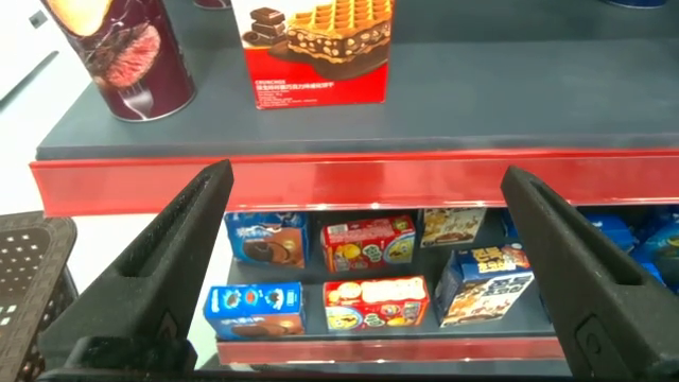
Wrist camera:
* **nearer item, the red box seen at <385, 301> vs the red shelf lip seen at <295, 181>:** red shelf lip
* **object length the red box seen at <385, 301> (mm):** 146
